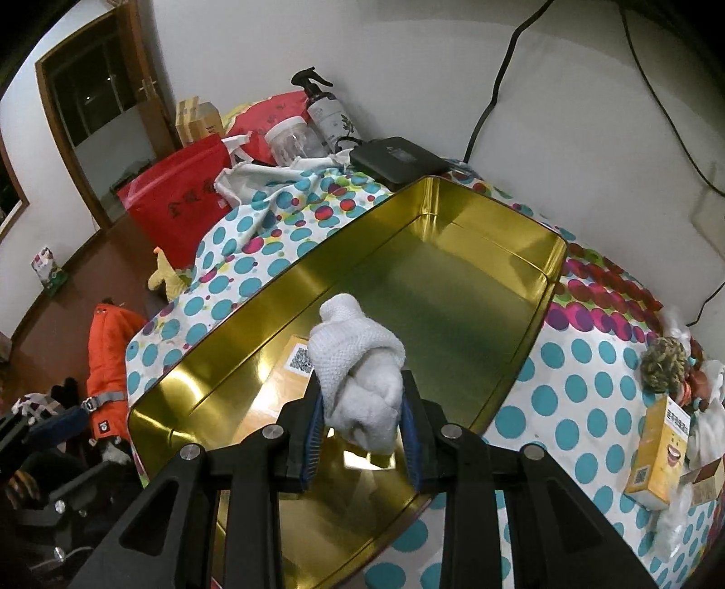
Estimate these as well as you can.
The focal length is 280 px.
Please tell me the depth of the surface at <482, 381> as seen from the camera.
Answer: 17.7 centimeters
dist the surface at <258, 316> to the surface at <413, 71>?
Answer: 37.6 centimeters
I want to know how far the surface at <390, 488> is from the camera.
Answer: 14.1 centimeters
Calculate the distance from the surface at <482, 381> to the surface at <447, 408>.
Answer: 3.3 centimeters
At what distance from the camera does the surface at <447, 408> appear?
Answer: 16.8 centimeters
